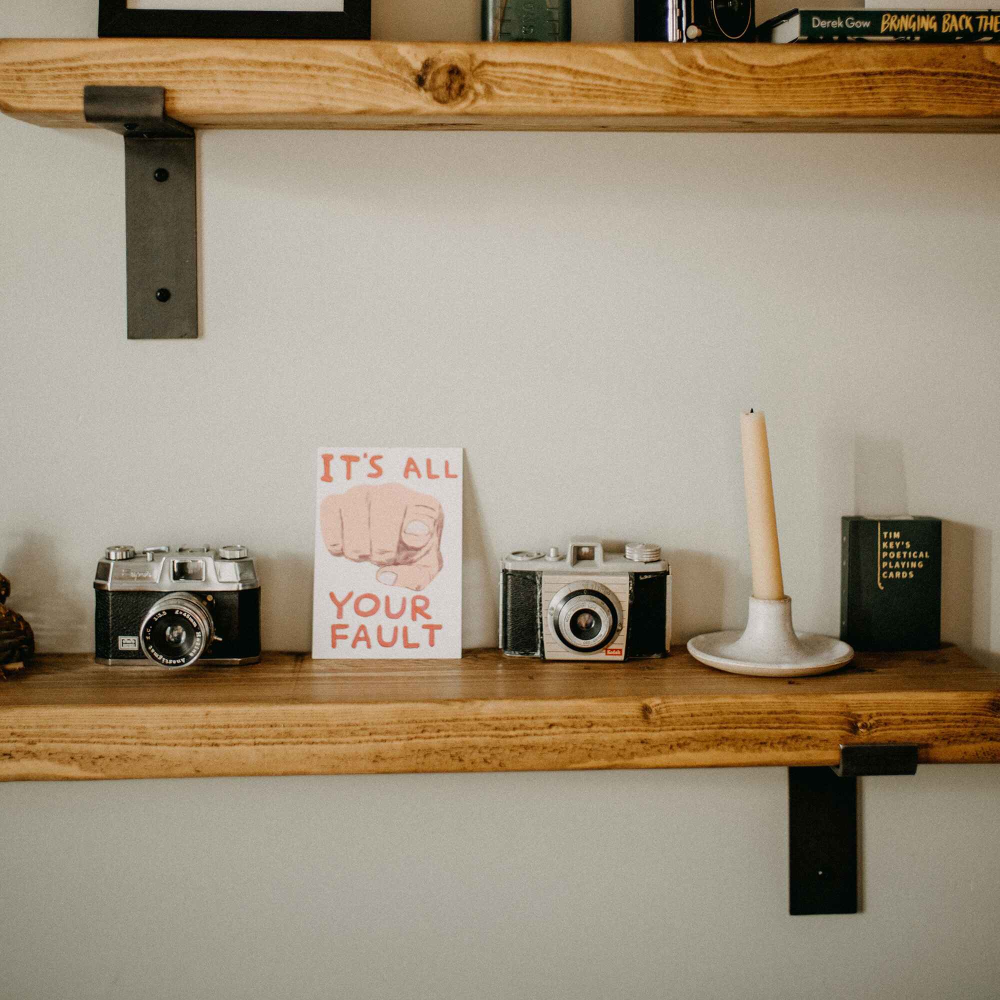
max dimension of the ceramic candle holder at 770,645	11.6 centimetres
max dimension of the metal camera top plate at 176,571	11.3 centimetres
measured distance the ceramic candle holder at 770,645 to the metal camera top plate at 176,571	42.3 centimetres
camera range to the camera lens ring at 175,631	91.7 centimetres
